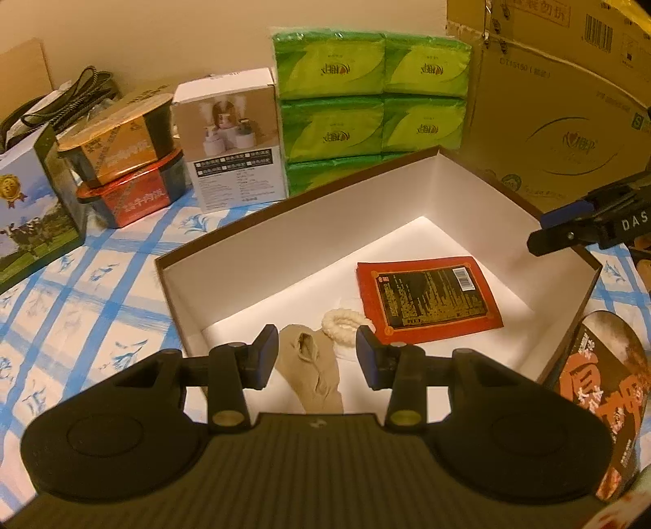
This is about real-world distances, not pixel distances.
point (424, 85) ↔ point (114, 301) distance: 491 millimeters
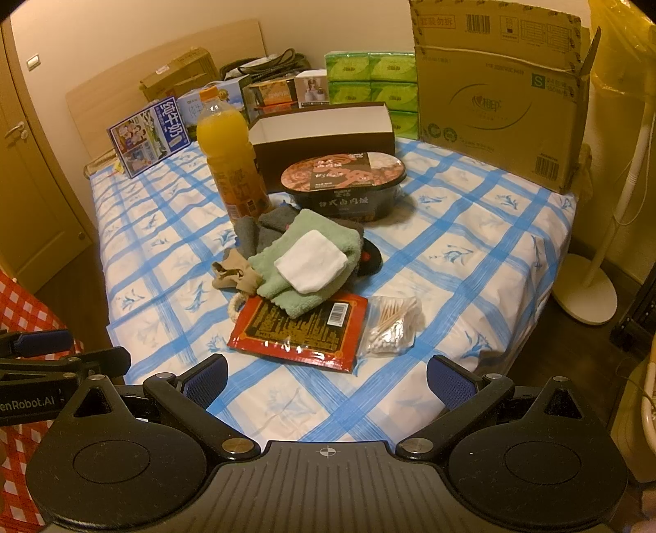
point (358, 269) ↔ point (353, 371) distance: 151 millimeters
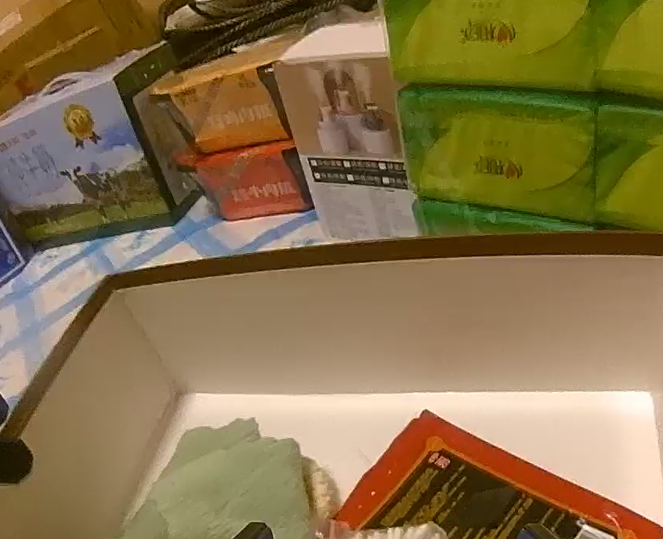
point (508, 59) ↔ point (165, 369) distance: 310 millimeters
